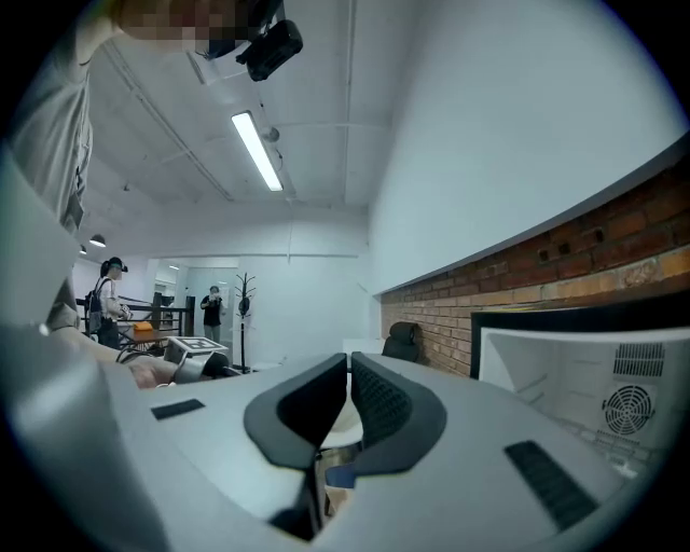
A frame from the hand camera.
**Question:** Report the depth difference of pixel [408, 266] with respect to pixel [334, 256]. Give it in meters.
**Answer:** -1.65

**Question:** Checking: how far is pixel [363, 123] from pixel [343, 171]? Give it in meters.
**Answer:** 0.85

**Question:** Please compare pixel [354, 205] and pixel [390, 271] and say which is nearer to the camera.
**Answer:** pixel [390, 271]

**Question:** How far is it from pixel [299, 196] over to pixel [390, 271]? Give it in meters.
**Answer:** 2.29

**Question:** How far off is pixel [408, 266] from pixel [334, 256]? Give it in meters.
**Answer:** 1.80

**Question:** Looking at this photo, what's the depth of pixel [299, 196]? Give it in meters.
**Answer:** 2.80

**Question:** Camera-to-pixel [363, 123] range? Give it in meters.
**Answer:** 1.33

